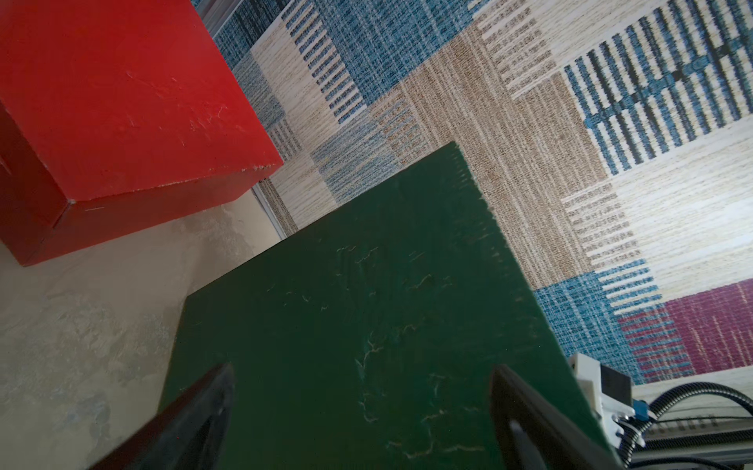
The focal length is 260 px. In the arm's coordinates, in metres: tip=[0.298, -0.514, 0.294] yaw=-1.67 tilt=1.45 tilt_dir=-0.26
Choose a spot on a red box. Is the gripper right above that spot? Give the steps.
Red box: pixel (134, 139)
Spot straight below the gripper: (152, 453)
Gap right in the image: about -0.129 m
Gap up in the image: about 0.171 m
Image right, in the arm's axes = (cos(yaw), sin(yaw)) = (cos(-1.67), sin(-1.67)) = (-0.099, -0.995)
Image up, in the arm's axes = (-sin(yaw), cos(yaw)) = (0.995, -0.099)
Move = gap right * image right + gap up * image up = -0.129 * (-0.099, -0.995) + 0.171 * (0.995, -0.099) = (0.183, 0.111) m
Goal = tip + move = (0.298, -0.514) + (0.183, 0.111) = (0.481, -0.403) m
Length of the move = sqrt(0.183^2 + 0.111^2) = 0.214 m
Lined up (within 0.02 m)? 0.214 >= 0.02, so no
